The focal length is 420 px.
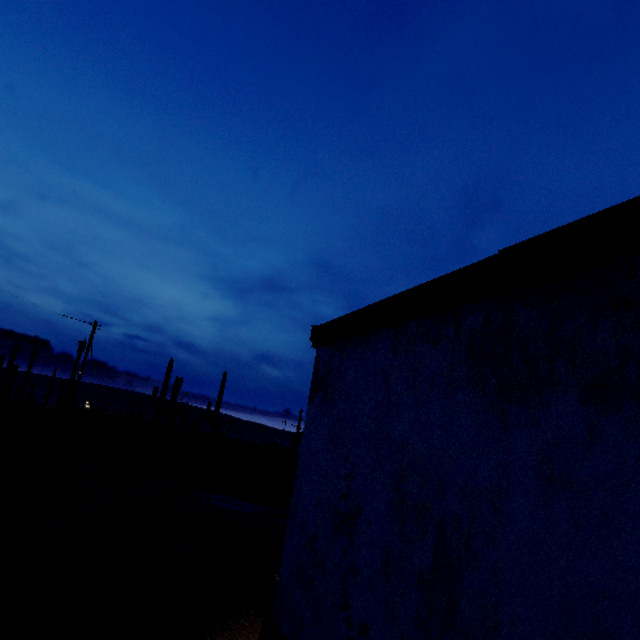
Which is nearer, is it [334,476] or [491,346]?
[491,346]

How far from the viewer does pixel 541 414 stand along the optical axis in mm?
2398

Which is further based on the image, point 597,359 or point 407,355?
point 407,355

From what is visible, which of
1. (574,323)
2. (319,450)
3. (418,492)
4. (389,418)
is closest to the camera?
(574,323)

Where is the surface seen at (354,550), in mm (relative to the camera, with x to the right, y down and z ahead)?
(294, 2005, 3557)

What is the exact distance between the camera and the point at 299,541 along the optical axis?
446cm

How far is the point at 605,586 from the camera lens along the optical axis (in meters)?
1.90

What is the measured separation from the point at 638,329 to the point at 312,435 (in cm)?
346

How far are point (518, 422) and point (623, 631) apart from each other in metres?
1.01

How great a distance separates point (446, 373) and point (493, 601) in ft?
4.65

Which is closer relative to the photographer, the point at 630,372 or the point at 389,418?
the point at 630,372

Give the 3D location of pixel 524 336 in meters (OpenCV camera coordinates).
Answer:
(1.24, 0.11, 2.64)

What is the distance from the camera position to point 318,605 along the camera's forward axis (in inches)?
151

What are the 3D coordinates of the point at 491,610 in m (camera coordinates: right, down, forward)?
(0.94, 1.61, 2.32)

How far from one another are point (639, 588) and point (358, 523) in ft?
7.14

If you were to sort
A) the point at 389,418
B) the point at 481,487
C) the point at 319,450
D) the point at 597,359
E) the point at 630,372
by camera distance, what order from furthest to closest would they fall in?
the point at 319,450
the point at 389,418
the point at 481,487
the point at 597,359
the point at 630,372

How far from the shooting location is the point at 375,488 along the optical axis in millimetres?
3538

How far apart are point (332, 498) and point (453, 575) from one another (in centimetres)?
167

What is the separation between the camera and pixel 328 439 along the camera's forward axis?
451cm

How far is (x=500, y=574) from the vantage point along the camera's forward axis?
234cm

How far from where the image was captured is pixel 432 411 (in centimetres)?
318

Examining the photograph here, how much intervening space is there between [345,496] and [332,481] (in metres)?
0.30

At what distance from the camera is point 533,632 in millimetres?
2097
